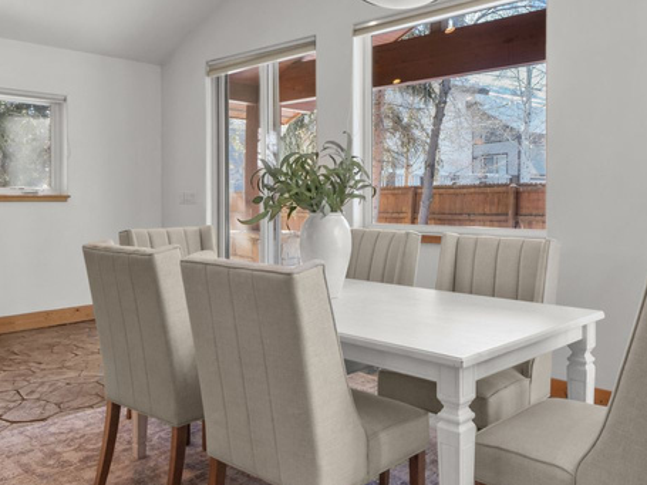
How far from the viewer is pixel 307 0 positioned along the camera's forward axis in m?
4.47

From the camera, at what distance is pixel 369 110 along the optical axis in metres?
4.25

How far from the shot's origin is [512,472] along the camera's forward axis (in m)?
1.56

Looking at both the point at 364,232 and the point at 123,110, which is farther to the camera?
the point at 123,110

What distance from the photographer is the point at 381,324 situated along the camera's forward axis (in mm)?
1940

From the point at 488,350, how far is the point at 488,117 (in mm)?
2337

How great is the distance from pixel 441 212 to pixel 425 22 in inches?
46.2

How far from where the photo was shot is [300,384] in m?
1.53

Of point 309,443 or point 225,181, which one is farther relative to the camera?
point 225,181

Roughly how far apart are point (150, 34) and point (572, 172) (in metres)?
3.80

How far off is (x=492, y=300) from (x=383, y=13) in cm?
238

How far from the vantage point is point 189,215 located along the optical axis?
571 centimetres

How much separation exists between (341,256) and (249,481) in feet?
3.11

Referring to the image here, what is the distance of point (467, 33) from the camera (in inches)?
146

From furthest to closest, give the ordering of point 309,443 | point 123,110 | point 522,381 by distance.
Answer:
point 123,110 > point 522,381 > point 309,443

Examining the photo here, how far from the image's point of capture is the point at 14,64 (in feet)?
16.9

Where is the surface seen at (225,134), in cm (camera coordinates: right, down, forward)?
(-81, -92, 553)

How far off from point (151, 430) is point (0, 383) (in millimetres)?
1270

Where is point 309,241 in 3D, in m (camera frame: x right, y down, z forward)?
(-0.04, -0.01, 2.45)

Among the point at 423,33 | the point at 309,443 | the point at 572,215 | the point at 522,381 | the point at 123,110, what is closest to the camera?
the point at 309,443

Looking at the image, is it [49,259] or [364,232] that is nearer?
[364,232]

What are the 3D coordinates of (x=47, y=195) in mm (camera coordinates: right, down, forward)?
(-2188, -390, 5388)

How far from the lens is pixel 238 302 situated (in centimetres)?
160
